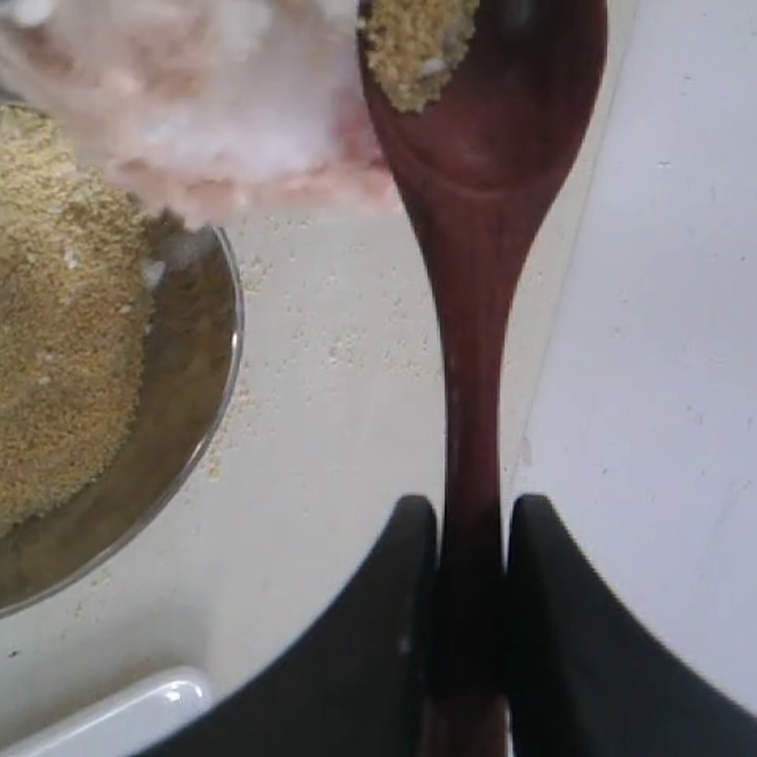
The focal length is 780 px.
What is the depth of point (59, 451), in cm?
23.5
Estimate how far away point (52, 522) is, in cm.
23.4
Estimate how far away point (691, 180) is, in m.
0.484
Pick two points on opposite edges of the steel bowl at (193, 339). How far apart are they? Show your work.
Real span ≈ 10.8 cm
Edges: (16, 610), (239, 282)
Apparent span = √((239 − 16)² + (610 − 282)²) = 397 px
